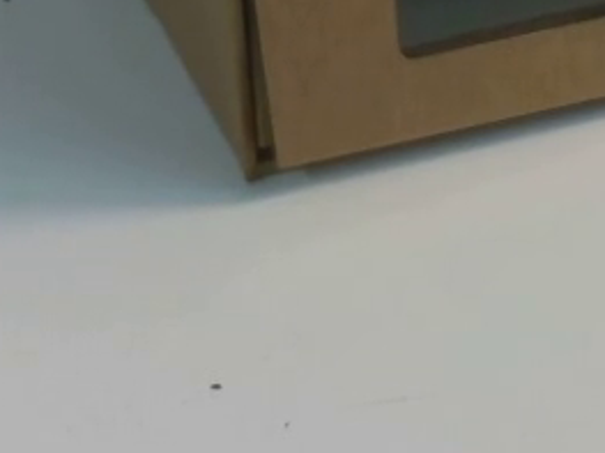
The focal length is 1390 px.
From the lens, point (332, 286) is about 39.4 cm away.
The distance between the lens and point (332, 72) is 42.4 cm.
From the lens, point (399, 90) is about 43.5 cm away.
